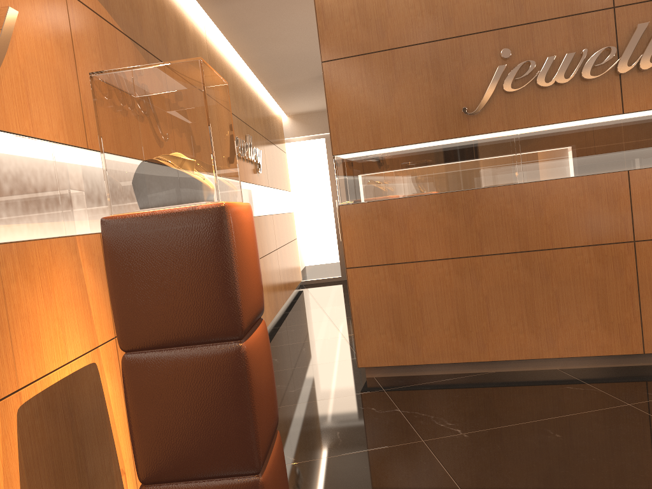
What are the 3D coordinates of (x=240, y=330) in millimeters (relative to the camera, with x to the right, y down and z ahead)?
(-298, 298, 1967)

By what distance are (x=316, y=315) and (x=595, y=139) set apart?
4576 mm

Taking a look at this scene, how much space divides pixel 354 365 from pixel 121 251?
3.45 metres

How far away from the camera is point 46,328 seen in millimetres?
2177

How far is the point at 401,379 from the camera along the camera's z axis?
4.54 m

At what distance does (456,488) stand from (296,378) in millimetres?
2339

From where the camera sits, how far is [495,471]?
2.88 m

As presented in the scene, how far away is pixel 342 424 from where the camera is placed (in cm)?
376

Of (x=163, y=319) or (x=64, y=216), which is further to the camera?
(x=64, y=216)

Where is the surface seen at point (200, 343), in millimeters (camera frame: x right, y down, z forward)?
(-443, 349, 1988)

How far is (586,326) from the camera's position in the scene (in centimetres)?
421

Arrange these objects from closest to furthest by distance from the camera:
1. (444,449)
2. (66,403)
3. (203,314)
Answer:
(203,314) → (66,403) → (444,449)

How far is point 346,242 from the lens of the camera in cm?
459

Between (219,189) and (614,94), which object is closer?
(219,189)

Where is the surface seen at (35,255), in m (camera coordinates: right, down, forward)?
(-1.11, 0.04, 2.17)

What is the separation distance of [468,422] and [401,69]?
8.59 feet

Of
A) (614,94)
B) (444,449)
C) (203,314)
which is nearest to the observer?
(203,314)

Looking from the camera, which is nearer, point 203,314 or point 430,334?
point 203,314

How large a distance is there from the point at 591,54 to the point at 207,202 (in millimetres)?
3333

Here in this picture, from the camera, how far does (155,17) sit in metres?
3.95

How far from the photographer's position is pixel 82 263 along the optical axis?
2517 mm

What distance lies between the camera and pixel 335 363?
5.24 metres

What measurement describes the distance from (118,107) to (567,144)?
3.32m
